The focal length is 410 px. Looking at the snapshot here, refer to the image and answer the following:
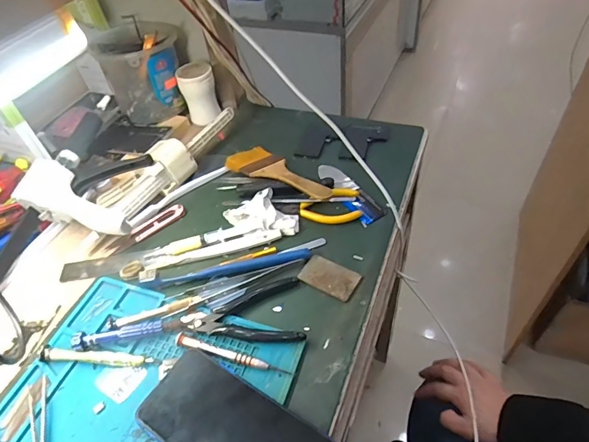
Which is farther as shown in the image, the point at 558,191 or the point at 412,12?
the point at 412,12

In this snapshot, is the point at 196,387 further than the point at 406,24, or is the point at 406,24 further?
the point at 406,24

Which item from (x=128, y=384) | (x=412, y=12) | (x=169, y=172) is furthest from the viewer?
(x=412, y=12)

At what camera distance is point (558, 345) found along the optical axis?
3.401 feet

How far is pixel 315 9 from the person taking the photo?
1115mm

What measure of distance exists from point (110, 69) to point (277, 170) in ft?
0.96

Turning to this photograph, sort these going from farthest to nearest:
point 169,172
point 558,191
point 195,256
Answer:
point 558,191
point 169,172
point 195,256

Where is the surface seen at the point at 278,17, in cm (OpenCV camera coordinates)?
(-4.7, -58.5, 117.2)

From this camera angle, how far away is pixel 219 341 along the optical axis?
1.289ft

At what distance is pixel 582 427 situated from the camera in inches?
17.55

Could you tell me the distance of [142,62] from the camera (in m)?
0.57

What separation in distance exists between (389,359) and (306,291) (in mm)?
816

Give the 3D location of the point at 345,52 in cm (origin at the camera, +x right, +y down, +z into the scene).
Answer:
(14.6, -48.1, 116.5)

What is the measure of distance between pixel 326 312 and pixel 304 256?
0.222ft

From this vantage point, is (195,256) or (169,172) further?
(169,172)

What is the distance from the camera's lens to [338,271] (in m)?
0.43

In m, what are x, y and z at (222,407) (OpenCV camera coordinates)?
(-0.060, 0.156, 0.341)

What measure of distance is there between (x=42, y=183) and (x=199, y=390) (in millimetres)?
315

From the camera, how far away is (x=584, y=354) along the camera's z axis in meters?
1.03

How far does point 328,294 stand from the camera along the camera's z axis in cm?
41.9

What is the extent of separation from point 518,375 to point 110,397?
1045mm

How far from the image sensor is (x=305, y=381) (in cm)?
36.1

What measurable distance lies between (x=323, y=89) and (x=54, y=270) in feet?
3.21
